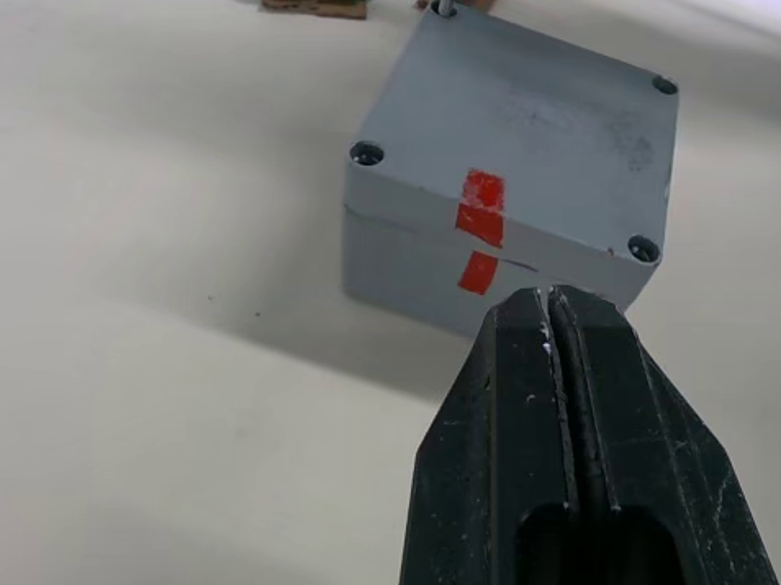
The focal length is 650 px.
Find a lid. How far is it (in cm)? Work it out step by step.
Location: (526, 148)
Edge pixels: (379, 101), (669, 184)
Apparent size = sqrt((669 - 379)^2 + (184 - 101)^2) = 302 px
True size: about 7.1 cm
Distance = focal length * true size / apparent size = 650 * 7.1 / 302 = 15.3 cm
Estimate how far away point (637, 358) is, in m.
0.070
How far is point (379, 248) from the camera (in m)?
0.153
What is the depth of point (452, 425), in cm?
6.6
